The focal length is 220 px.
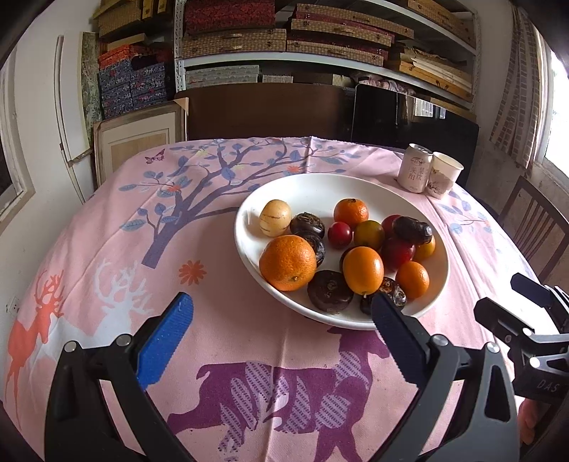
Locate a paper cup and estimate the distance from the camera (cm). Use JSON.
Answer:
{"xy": [445, 174], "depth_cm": 33.1}

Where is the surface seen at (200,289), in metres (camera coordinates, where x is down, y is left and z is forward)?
(0.056, 0.081, 0.204)

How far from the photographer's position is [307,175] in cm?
32.8

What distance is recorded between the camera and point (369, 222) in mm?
232

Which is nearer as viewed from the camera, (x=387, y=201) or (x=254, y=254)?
(x=254, y=254)

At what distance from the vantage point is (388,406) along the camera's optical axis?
0.12 meters

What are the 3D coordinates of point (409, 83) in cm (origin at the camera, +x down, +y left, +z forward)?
(-88.9, -75.3, 89.9)

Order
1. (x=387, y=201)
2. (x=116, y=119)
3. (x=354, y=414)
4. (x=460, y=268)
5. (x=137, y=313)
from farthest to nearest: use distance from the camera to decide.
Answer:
(x=116, y=119) → (x=387, y=201) → (x=460, y=268) → (x=137, y=313) → (x=354, y=414)

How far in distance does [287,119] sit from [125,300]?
3.552ft

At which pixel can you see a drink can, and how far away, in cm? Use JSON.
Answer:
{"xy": [414, 167], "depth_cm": 35.3}

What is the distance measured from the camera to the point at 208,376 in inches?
5.57

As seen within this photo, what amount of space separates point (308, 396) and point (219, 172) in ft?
1.25

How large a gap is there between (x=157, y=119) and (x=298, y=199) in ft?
3.45

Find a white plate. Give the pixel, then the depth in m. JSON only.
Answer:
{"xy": [320, 185], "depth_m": 0.330}

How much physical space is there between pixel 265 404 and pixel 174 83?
4.495ft

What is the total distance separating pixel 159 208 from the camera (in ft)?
1.00

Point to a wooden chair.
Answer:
(537,227)

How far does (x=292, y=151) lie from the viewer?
1.543 feet

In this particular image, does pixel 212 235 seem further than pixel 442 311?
Yes

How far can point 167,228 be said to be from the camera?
0.886ft

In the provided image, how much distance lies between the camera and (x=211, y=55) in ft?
2.58
